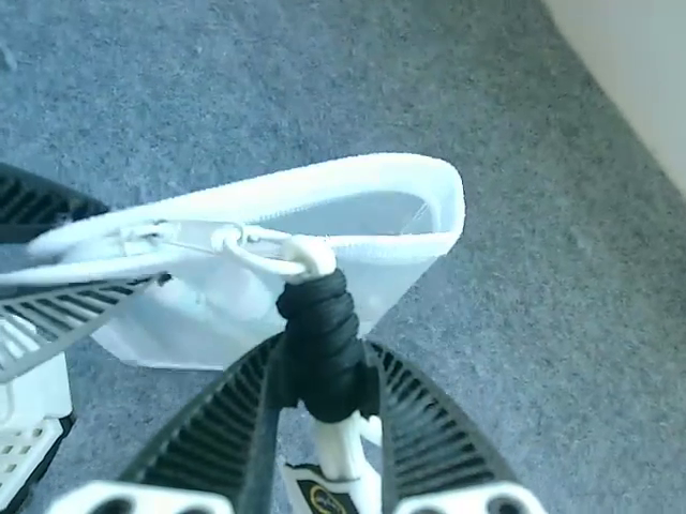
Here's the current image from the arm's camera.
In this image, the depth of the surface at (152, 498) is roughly 7.1 centimetres.
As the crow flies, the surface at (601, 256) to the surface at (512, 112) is 14.7 centimetres.
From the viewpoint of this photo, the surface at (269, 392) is 10.7 centimetres away.
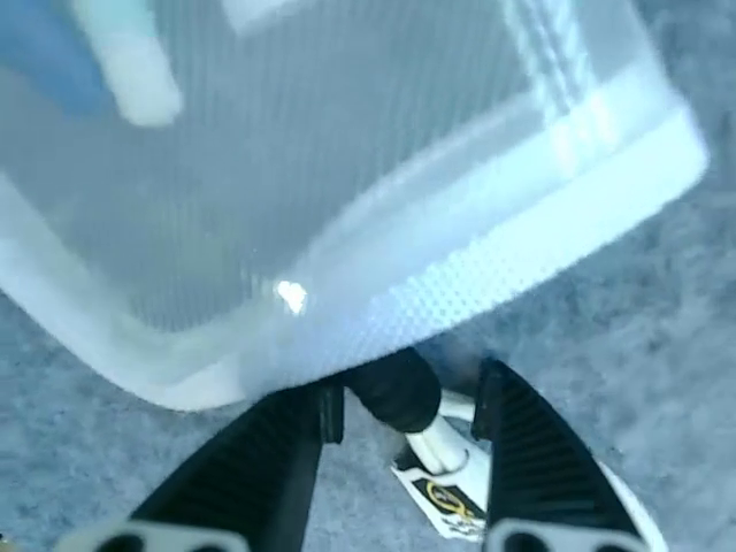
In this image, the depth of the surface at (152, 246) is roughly 12.8 centimetres.
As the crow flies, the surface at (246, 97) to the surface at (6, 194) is 6.3 centimetres.
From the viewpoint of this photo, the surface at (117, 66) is 11.0 centimetres away.
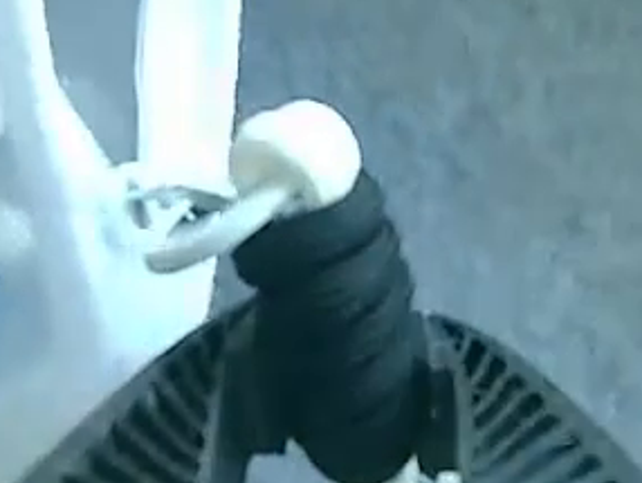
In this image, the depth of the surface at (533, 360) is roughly 32.5 centimetres.
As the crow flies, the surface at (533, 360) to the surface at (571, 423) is 22.4 centimetres.
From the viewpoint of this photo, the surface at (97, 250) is 13.6 centimetres away.
